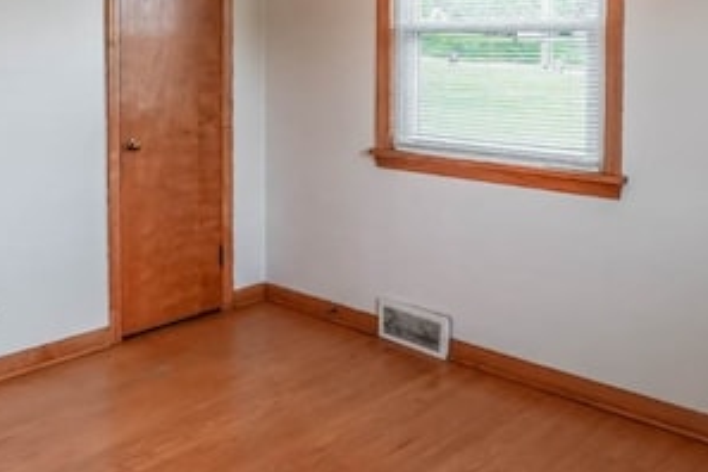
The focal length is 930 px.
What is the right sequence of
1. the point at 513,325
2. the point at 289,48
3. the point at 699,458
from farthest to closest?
the point at 289,48
the point at 513,325
the point at 699,458

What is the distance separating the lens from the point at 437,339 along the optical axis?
4242mm

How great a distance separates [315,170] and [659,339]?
6.25 feet

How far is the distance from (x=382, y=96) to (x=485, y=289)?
1013 millimetres

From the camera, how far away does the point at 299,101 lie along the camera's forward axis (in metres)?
4.72

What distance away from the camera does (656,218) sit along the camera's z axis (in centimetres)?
349

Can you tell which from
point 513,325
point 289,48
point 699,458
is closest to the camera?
point 699,458

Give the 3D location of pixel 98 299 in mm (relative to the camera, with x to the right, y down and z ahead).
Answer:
(-1181, 290, 4234)

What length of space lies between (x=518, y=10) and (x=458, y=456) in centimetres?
177

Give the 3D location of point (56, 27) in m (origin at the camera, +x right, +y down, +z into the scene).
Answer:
(-1.28, -0.90, 3.87)

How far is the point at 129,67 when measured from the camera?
13.8 feet

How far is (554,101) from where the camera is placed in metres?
3.73

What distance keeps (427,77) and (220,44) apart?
112 cm

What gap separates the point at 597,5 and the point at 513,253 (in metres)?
1.05

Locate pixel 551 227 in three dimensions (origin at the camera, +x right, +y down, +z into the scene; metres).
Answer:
(0.79, -0.04, 3.79)

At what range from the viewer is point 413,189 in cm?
428

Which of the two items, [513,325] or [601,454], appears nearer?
[601,454]

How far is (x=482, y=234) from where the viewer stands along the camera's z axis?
4.04 m

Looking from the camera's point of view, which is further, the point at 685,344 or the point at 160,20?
the point at 160,20

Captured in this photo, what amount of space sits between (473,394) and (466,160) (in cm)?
99

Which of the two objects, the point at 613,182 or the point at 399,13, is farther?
the point at 399,13

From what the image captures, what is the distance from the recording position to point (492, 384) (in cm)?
394

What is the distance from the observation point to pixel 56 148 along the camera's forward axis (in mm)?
3950
